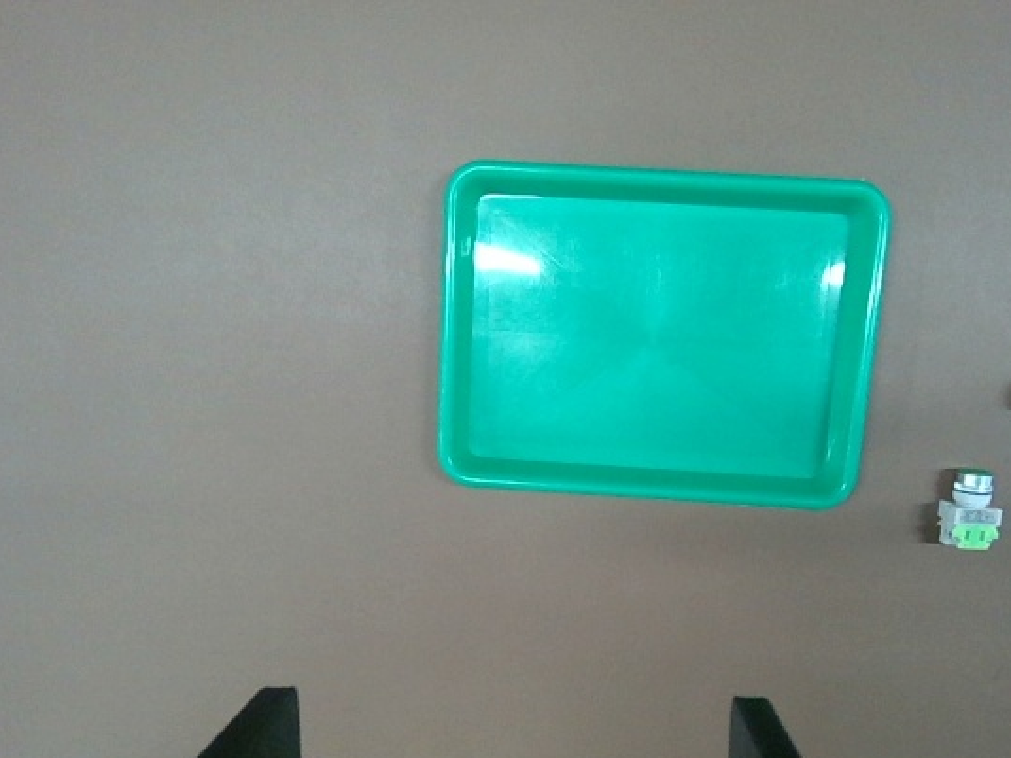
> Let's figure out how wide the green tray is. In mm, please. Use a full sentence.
For the green tray, the width is 335 mm.
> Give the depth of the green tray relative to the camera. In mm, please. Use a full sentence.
Looking through the camera, the green tray is about 592 mm away.
